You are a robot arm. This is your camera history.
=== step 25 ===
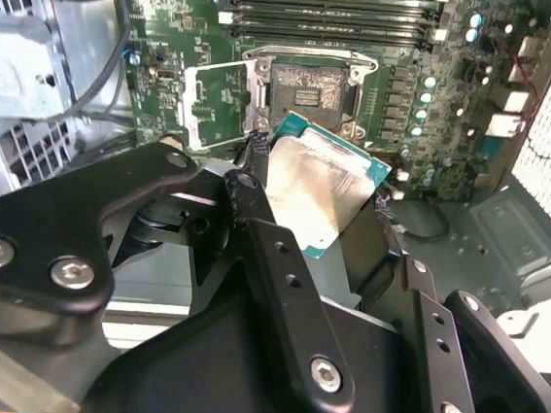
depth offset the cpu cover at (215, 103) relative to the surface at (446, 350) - 23.1 cm
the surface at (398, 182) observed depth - 32.9 cm
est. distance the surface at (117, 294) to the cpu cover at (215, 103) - 16.4 cm
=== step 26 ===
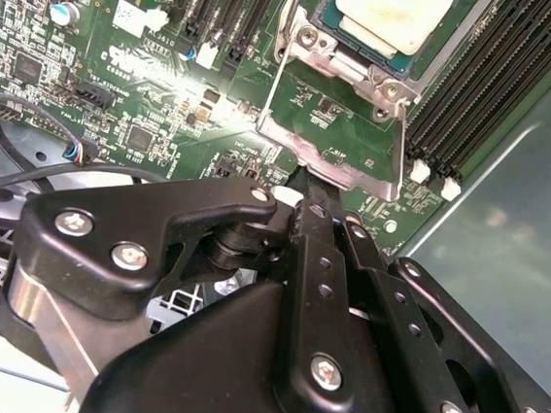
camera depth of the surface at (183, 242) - 9.4 cm
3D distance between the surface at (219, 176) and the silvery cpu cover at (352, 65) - 9.0 cm
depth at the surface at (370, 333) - 8.7 cm
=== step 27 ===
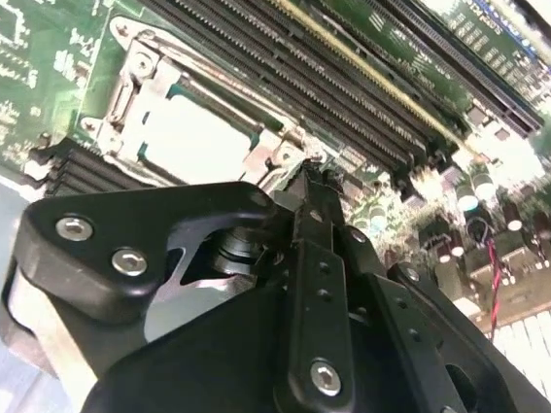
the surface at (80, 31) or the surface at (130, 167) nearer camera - the surface at (80, 31)
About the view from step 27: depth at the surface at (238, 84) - 15.6 cm
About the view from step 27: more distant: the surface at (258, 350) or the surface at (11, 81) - the surface at (11, 81)
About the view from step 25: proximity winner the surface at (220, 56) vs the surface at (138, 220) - the surface at (138, 220)
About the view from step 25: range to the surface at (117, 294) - 24.2 cm
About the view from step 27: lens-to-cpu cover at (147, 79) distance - 15.8 cm
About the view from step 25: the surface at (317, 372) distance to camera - 6.1 cm
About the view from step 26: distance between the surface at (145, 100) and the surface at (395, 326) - 16.2 cm
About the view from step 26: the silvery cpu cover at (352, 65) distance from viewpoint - 17.4 cm
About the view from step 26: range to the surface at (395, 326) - 8.2 cm
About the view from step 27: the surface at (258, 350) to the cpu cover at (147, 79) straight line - 12.8 cm
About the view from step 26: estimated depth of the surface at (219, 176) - 21.2 cm
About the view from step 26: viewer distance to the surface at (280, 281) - 9.3 cm
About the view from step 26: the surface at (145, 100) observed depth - 19.1 cm
